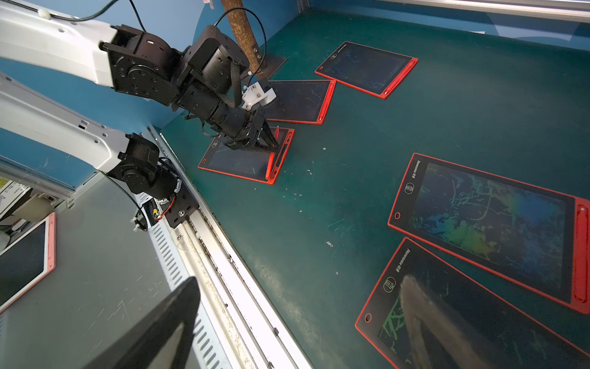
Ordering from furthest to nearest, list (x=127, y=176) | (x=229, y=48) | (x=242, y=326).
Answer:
(x=127, y=176) → (x=242, y=326) → (x=229, y=48)

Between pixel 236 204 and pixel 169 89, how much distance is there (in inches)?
9.30

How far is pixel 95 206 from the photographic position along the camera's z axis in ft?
1.86

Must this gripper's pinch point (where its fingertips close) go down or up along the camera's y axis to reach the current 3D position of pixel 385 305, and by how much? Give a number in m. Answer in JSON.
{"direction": "down", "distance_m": 0.124}

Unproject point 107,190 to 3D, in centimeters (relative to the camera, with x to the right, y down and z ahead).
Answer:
(-53.5, 4.8, 58.6)

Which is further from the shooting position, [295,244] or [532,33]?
[532,33]

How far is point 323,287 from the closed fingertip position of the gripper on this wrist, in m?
0.26

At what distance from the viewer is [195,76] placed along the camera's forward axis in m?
0.30

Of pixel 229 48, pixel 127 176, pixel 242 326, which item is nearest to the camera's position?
pixel 229 48

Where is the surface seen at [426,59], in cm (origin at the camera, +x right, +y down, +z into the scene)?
(32.0, -25.7, 50.4)

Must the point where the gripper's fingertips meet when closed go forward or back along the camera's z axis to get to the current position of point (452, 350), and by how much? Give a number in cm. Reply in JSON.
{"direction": "back", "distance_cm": 2.8}

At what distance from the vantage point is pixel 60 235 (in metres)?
0.54

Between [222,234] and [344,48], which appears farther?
[344,48]

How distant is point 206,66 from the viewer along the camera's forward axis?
0.30 m

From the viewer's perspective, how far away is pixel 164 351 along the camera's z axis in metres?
0.08

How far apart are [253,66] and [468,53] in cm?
55.9

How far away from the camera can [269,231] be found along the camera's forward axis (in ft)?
1.30

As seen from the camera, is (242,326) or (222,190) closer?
(242,326)

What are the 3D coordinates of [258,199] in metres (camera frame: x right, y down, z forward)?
(-0.077, 0.053, 0.436)

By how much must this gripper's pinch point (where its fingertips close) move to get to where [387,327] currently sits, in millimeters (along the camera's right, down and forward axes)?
(125, 145, 184)

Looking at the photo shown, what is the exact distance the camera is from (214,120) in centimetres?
34.6

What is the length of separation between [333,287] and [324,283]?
1.4cm

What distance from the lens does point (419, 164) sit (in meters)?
0.38

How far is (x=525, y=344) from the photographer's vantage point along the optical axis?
239 millimetres

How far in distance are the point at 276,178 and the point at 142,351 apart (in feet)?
1.28

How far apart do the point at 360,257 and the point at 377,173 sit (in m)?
0.15

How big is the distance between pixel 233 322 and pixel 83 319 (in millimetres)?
330
